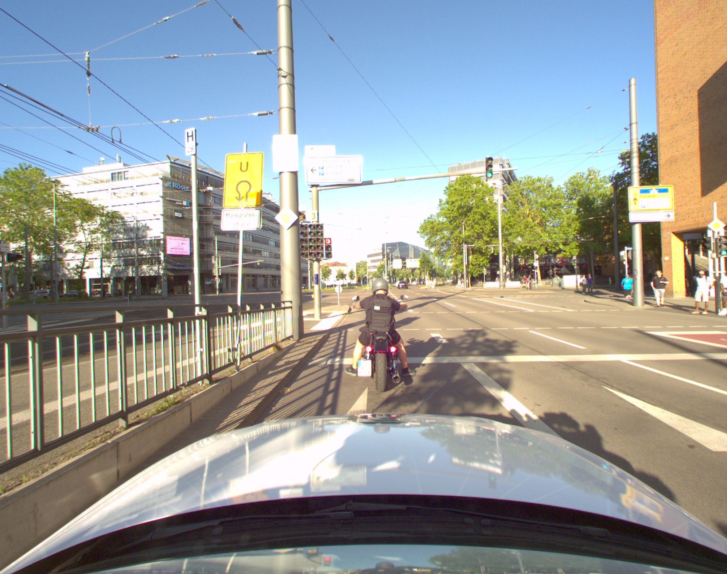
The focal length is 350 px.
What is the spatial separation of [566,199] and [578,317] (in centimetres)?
6058

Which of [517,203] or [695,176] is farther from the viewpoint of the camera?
[517,203]

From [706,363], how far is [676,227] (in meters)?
19.2

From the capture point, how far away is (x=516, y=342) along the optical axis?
28.0 ft

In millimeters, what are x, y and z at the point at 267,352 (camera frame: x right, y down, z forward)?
(-1761, 1180, 6560)

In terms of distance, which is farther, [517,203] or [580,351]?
[517,203]

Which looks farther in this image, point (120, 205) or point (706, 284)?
point (120, 205)

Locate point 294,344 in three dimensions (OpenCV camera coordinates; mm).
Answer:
(-1573, 1279, 8106)

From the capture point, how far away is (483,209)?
57462 millimetres

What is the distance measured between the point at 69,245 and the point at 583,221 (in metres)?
70.2

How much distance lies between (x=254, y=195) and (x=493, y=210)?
5988 centimetres

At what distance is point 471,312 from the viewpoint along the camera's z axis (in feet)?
53.7

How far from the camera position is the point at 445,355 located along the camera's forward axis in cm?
723

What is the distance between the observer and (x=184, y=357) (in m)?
3.72

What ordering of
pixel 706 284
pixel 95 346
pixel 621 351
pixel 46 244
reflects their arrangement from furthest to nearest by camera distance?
pixel 46 244, pixel 706 284, pixel 621 351, pixel 95 346

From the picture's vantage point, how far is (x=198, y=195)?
485 cm

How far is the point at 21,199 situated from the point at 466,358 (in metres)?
65.1

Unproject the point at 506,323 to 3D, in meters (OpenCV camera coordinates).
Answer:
(4.99, 1.25, 12.22)

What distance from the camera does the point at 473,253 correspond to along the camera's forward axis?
7201cm

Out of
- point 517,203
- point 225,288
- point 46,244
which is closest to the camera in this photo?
point 46,244

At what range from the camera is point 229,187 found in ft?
18.0

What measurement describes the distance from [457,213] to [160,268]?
5364 centimetres

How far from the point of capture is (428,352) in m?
7.47
